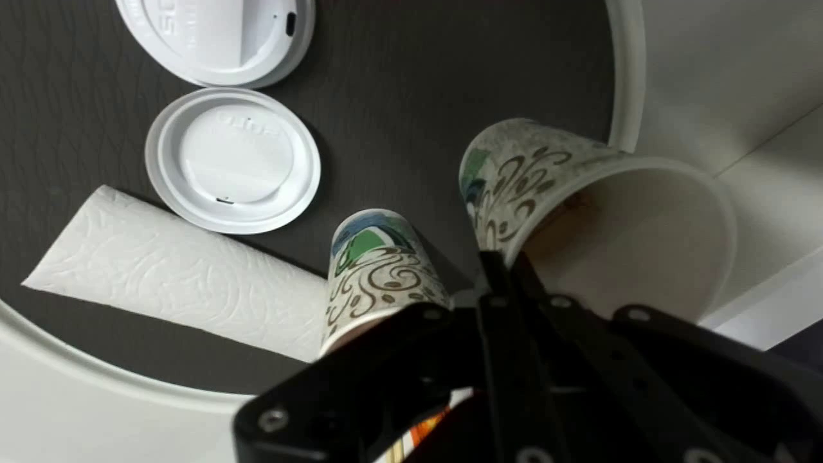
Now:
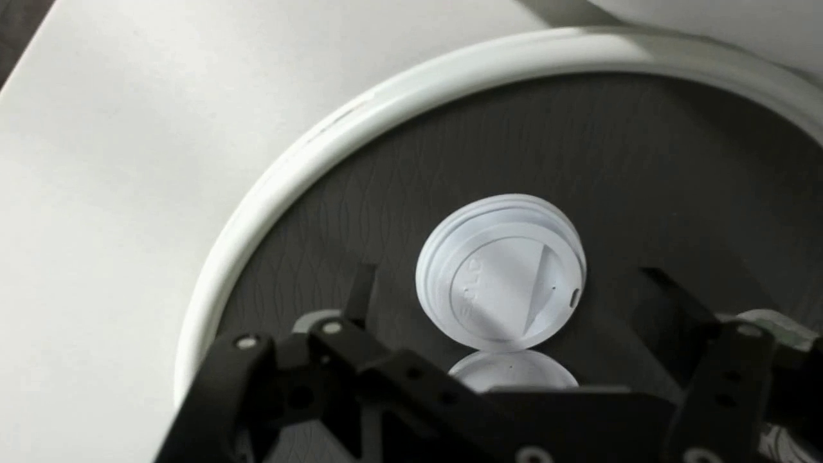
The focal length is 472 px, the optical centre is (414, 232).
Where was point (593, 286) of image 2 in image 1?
[325, 25]
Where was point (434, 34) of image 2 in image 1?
out of view
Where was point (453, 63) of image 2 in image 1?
out of view
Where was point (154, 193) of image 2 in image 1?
out of view
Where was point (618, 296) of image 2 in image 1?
[353, 42]
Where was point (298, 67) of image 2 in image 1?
out of view
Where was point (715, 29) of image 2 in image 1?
out of view
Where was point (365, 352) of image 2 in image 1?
on the gripper
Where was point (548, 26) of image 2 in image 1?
out of view
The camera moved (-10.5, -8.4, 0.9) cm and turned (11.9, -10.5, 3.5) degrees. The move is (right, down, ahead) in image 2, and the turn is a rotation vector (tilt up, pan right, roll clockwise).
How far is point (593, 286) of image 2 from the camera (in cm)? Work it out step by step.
In image 1: (325, 25)
Lens distortion: small
With the camera's turn undone = (325, 25) rotated by (-11.9, 10.5, -3.5) degrees = (407, 139)
Disparity in x = 407 - 593 = -186 px
Pixels from centre = 407 - 414 = -7 px
Depth = (focal length * move right - pixels from centre * move ahead) / disparity = (472 * (-10.5) - (-7) * 0.9) / (-186) = (-4956 - (-6.3)) / (-186) = -4949.7 / (-186) = 26.6 cm
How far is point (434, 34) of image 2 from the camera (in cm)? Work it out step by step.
In image 1: out of view, so can't triangulate
Depth by eye ≈ 21.8 cm
